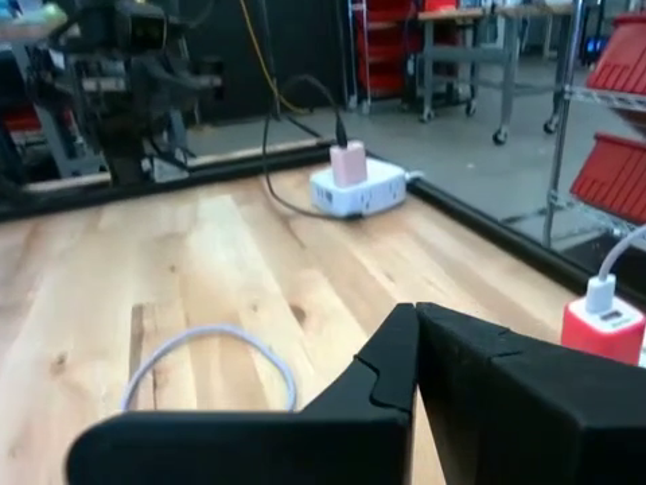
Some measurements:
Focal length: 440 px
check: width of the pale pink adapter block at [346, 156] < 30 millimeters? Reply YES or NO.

NO

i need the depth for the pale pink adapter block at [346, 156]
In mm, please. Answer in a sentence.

Along the camera's viewing axis, the pale pink adapter block at [346, 156] is 532 millimeters out.

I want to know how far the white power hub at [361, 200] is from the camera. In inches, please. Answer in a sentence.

Measured from the camera, the white power hub at [361, 200] is 21.5 inches away.

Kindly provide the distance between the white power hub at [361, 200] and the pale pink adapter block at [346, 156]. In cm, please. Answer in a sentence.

The straight-line distance between the white power hub at [361, 200] and the pale pink adapter block at [346, 156] is 5.6 centimeters.

